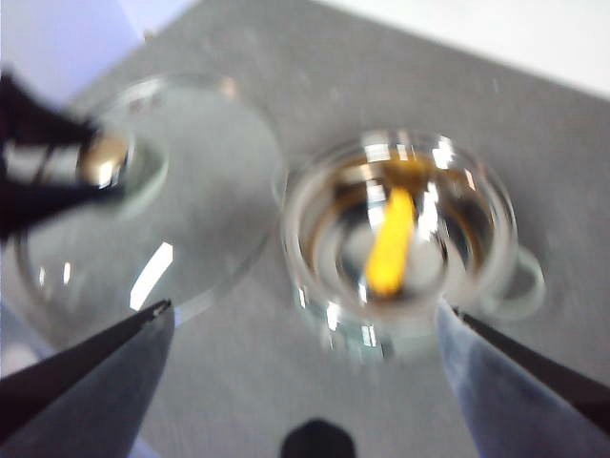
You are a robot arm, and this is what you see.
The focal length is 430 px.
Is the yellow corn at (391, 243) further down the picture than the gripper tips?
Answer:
no
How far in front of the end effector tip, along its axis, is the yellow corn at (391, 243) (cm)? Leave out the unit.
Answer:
34.8
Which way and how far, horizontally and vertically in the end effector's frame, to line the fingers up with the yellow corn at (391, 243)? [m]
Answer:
right 0.090 and down 0.123
